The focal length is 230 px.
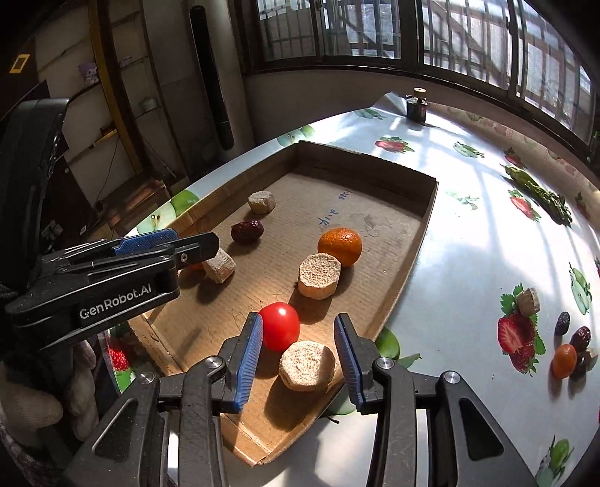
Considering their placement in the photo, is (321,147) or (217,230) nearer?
(217,230)

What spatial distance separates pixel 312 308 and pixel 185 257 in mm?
98

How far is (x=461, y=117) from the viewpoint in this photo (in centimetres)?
42.4

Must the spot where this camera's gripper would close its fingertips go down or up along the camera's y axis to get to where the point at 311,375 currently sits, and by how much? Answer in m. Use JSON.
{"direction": "down", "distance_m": 0.027}

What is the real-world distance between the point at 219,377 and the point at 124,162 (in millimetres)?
2065

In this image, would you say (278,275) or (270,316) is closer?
(270,316)

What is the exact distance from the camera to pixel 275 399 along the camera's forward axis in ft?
0.424

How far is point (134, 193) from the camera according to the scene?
1.003 metres

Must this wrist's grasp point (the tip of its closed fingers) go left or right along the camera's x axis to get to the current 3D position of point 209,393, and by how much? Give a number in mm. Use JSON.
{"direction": "left", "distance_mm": 28}

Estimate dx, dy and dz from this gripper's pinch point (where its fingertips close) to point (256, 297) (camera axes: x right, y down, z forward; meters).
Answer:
(-0.033, -0.006, 0.052)

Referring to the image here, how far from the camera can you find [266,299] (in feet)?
0.588

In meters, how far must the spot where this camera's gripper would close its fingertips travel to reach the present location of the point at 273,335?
0.020

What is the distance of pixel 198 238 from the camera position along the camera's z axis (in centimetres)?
13.7

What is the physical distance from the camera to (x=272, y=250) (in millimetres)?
213

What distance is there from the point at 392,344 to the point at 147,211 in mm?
1195

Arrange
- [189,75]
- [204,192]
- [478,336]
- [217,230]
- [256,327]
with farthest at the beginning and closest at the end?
[189,75] → [204,192] → [217,230] → [478,336] → [256,327]

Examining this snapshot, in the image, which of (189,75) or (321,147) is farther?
(189,75)

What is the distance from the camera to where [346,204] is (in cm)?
24.7

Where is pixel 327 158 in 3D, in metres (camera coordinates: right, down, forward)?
(0.043, -0.136, 0.290)

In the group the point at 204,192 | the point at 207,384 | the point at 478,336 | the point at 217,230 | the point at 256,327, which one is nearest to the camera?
the point at 207,384

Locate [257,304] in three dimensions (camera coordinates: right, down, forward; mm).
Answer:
(-30, 36, 177)

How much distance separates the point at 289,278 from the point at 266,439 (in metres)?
0.127

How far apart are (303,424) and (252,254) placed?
15.4cm

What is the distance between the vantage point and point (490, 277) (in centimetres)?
16.6

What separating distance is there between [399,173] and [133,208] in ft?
3.728

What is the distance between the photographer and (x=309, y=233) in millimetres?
223

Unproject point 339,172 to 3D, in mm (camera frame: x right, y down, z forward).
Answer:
(58, -116, 291)
